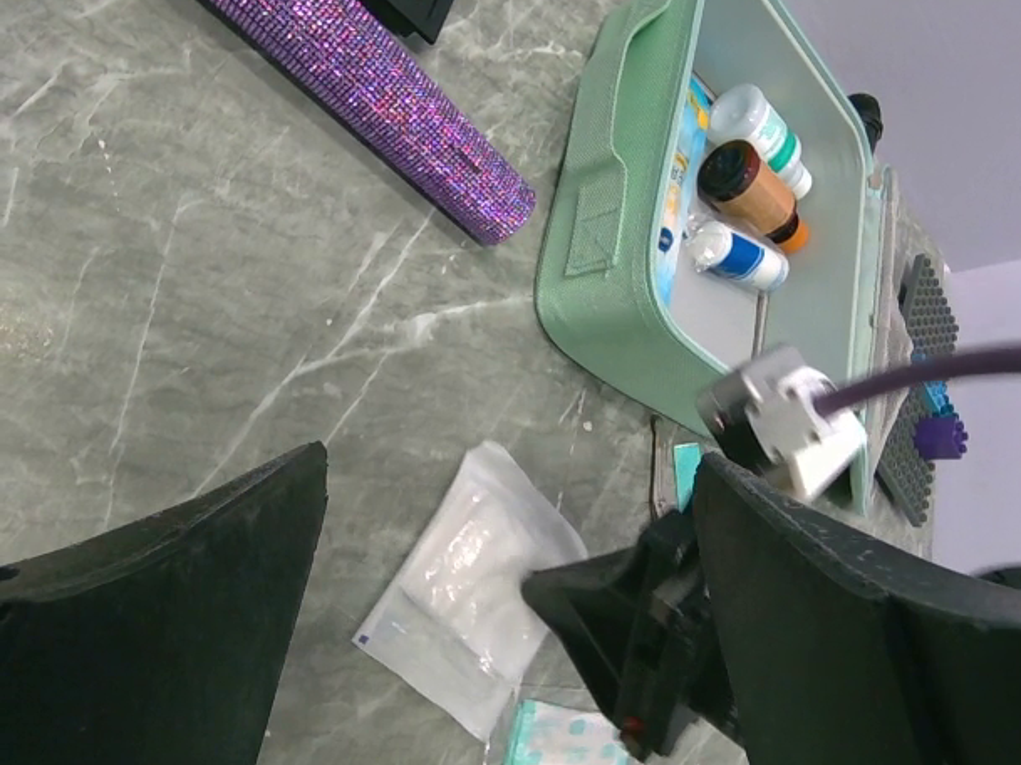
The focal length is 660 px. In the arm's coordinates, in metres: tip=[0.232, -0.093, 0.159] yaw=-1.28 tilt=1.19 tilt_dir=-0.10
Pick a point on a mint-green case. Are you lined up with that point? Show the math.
Mint-green case: pixel (725, 29)
Spot straight below the gripper: (257, 468)
Offset right in the image ≈ 0.252 m
Offset up in the image ≈ 0.291 m
Image right, in the arm's axes = (cos(yaw), sin(yaw)) = (cos(-1.28), sin(-1.28)) = (0.287, -0.958)
Image up, in the arm's axes = (-sin(yaw), cos(yaw)) = (0.958, 0.287)
Move = offset right × image right + offset up × image up = 0.252 × (0.287, -0.958) + 0.291 × (0.958, 0.287) = (0.351, -0.158) m
Goal = tip + move = (0.232, -0.093) + (0.351, -0.158) = (0.583, -0.251) m
Length of the move = √(0.351² + (-0.158)²) = 0.385 m
Lined up (within 0.02 m)? 0.385 ≥ 0.02, so no
